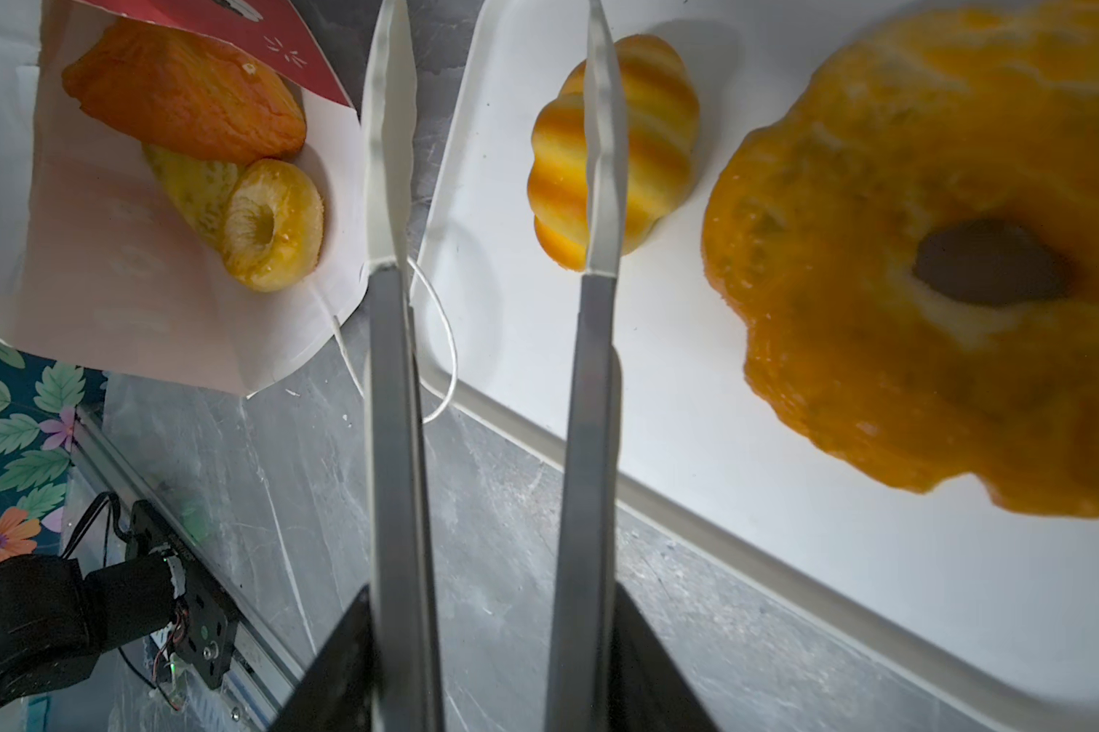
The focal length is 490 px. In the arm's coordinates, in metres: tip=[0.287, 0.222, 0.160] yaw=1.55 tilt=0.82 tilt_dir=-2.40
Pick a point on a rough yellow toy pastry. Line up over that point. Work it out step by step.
Rough yellow toy pastry: pixel (977, 121)
Spot straight below the gripper: (483, 607)
Offset right in the image: about 0.092 m
Offset up in the image: about 0.105 m
Image right, in the arm's axes = (cos(yaw), sin(yaw)) = (cos(1.55), sin(1.55)) = (0.021, 1.000)
Image up, in the arm's axes = (-sin(yaw), cos(yaw)) = (-1.000, 0.021)
Move = offset right * image right + offset up * image up = 0.092 * (0.021, 1.000) + 0.105 * (-1.000, 0.021) = (-0.103, 0.094) m
New position = tip + move = (0.287, 0.222) + (-0.103, 0.094) = (0.184, 0.316) m
Length of the move = sqrt((-0.103)^2 + 0.094^2) = 0.139 m
Lined up already (within 0.02 m)? 0.139 >= 0.02, so no
